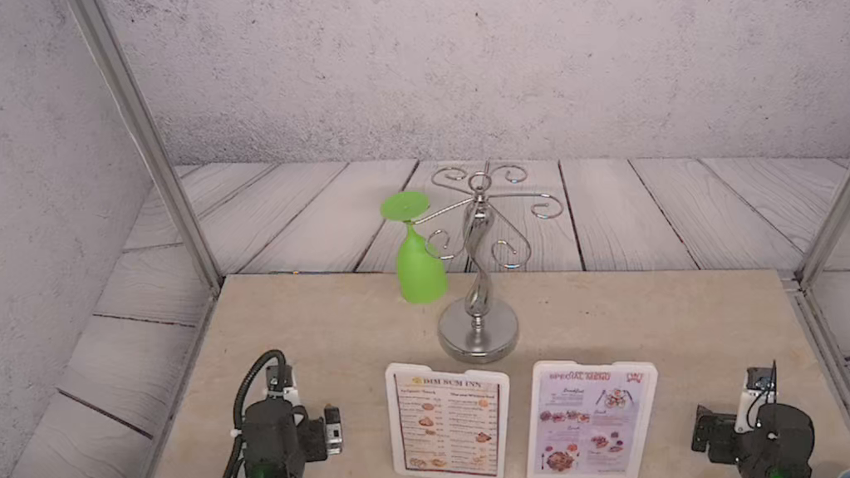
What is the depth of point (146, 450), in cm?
104.6
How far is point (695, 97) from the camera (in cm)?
99.9
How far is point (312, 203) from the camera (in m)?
1.144
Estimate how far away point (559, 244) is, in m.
1.218
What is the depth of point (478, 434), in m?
0.891
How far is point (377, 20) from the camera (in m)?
0.907
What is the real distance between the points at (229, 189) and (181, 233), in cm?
12.5
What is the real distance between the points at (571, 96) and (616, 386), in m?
0.469
